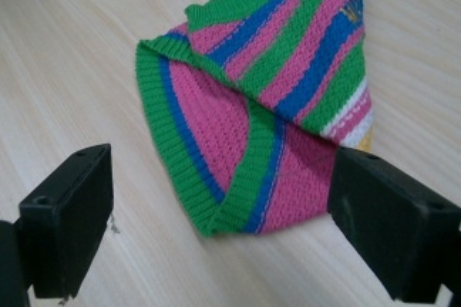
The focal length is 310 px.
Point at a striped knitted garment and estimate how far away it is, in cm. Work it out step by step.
Position in the image: (249, 88)
Edges: (143, 108), (368, 92)
Span in pixels = sqrt((368 - 143)^2 + (108 - 92)^2) = 226 px
True span ≈ 13.3 cm
Depth = focal length * true span / span in pixels = 310 * 13.3 / 226 = 18.2 cm
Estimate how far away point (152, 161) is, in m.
0.196
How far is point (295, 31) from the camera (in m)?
0.193
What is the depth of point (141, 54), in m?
0.221
